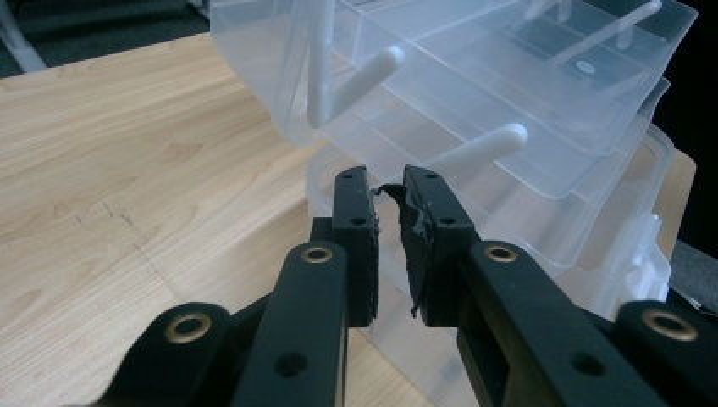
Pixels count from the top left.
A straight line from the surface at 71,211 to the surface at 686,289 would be 167.0cm long.
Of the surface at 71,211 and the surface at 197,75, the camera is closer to the surface at 71,211.
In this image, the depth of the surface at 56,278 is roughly 25.2cm.
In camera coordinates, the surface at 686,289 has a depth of 124.1cm.
